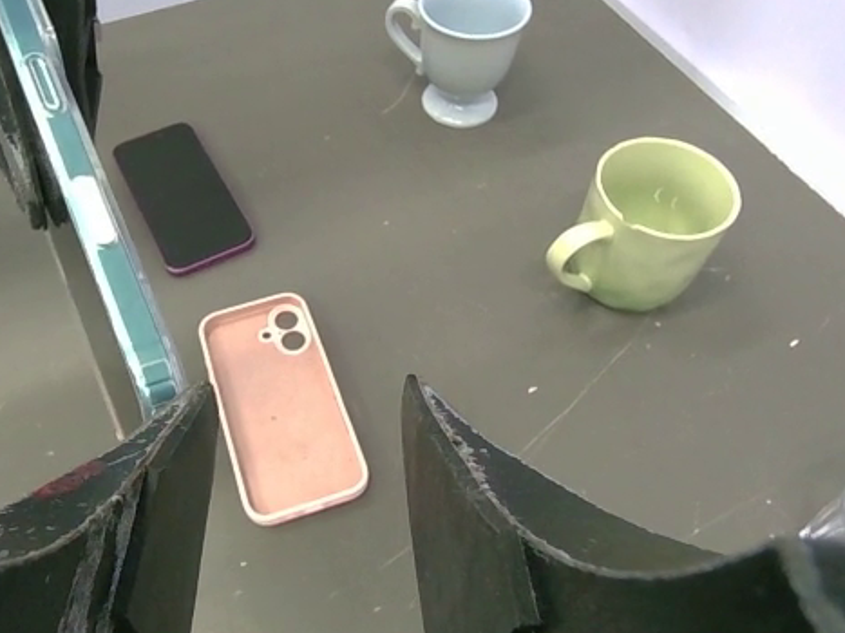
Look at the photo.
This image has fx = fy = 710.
Seen from the camera, the green mug lies at a depth of 48.5 cm.
The true width of the dark phone is 6.8 cm.
For the green mug, the width is 8.3 cm.
